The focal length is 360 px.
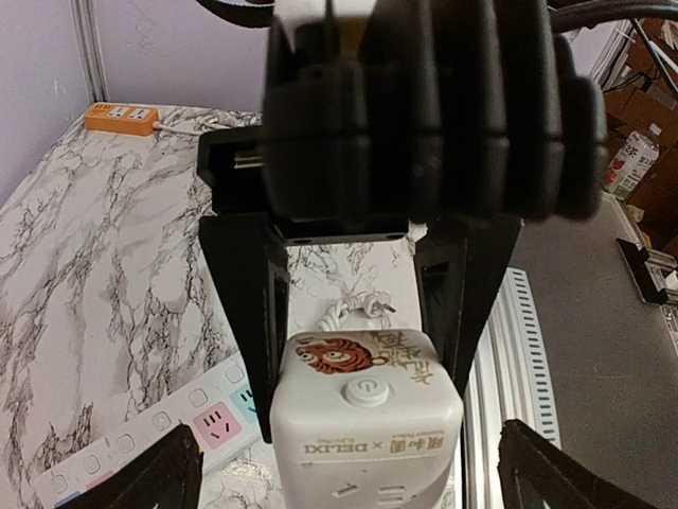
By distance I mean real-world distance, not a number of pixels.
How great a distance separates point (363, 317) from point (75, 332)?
341 mm

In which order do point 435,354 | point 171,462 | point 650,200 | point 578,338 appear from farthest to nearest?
point 650,200, point 578,338, point 435,354, point 171,462

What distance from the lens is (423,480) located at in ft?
0.315

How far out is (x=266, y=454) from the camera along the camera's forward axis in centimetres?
30.0

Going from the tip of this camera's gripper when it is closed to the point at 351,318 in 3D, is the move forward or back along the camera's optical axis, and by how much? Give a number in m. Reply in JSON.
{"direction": "forward", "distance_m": 0.314}

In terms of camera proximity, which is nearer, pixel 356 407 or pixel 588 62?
pixel 356 407

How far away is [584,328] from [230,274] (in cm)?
54.7

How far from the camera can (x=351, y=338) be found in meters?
0.129

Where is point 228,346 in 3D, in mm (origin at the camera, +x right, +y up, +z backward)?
(-124, -89, -359)

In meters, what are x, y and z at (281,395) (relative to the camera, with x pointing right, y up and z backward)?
(-0.019, -0.039, -0.099)

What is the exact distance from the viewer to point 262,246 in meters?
0.100

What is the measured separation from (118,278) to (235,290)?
36.8 centimetres

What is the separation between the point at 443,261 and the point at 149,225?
43.1cm

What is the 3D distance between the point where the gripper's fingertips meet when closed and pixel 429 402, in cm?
2.6

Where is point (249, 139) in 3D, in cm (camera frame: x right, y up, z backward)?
(-2.8, 3.6, -9.9)

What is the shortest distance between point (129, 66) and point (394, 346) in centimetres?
78.0

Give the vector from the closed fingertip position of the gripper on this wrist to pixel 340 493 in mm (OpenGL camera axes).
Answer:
(-3, -19, -3)

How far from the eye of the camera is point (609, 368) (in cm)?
42.4

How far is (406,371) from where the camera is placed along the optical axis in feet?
0.360

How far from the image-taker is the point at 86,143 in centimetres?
50.8

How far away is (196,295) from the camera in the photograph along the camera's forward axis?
38.6 cm

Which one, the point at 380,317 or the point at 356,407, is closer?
the point at 356,407

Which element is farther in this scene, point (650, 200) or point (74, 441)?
point (650, 200)

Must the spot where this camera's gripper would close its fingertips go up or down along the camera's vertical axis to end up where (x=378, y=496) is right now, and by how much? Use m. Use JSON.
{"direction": "down", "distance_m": 0.022}

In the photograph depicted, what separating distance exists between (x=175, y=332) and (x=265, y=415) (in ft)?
0.960

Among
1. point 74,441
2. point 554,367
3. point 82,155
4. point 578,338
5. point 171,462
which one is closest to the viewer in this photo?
point 171,462

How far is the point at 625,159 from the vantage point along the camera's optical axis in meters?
0.669
